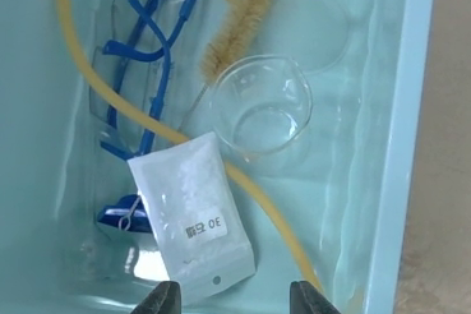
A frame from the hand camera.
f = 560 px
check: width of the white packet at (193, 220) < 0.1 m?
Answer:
Yes
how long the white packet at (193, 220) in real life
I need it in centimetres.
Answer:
9.6 cm
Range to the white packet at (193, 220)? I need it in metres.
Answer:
0.337 m
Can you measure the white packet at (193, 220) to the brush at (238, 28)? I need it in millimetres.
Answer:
145 mm
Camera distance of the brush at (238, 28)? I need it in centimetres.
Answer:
38.4 cm
